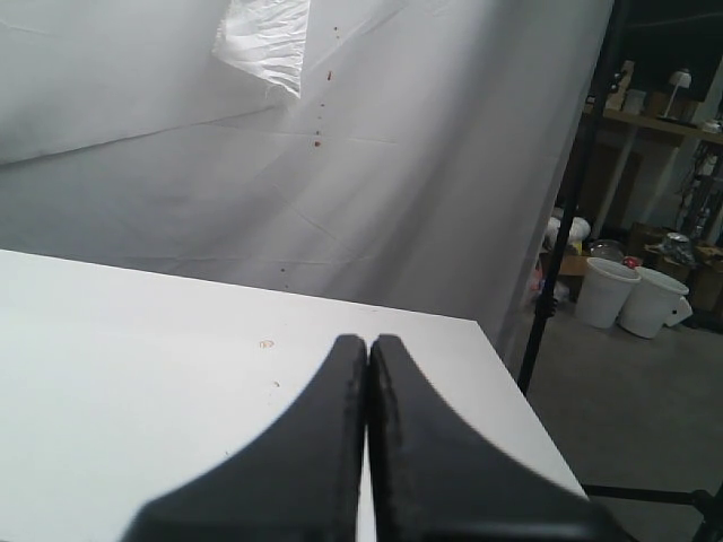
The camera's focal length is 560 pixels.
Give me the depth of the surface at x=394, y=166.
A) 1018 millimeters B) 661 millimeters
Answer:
A
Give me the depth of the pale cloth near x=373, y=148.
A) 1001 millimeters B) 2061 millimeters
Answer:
A
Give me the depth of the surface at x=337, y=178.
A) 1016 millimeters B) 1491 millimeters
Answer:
A
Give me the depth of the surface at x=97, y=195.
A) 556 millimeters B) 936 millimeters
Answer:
B
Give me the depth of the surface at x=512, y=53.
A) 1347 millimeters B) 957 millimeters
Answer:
B
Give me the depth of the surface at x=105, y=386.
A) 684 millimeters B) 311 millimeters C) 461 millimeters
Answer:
C
